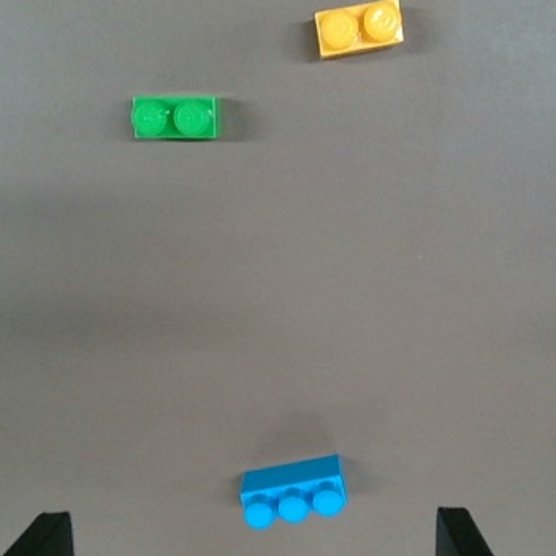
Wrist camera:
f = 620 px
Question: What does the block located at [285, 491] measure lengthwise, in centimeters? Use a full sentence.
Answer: Based on the photo, the length of the block located at [285, 491] is estimated at 9.6 cm.

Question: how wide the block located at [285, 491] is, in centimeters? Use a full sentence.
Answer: The block located at [285, 491] is roughly 5.4 cm across.

